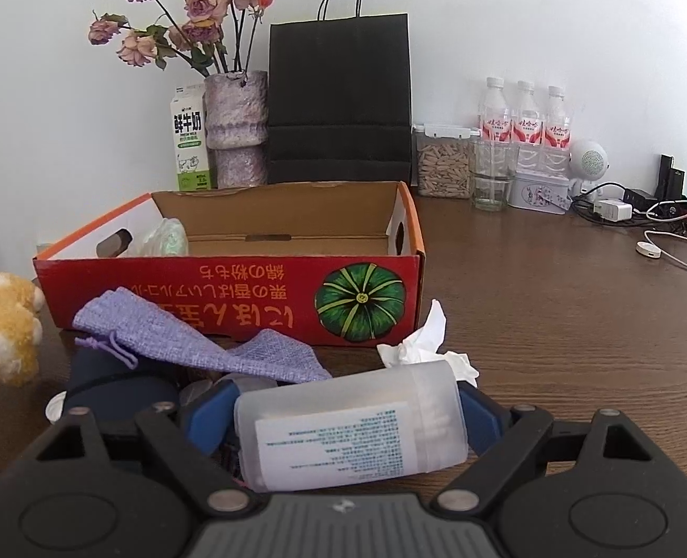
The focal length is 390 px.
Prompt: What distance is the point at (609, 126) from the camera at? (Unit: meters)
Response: 0.626 m

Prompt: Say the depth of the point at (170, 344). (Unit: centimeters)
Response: 18.6 cm

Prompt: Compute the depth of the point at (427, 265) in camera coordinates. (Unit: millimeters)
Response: 406 mm

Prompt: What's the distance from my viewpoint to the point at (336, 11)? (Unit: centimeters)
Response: 64.0 cm

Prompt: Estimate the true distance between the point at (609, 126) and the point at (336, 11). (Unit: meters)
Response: 0.596 m

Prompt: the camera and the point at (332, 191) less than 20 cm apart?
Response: No

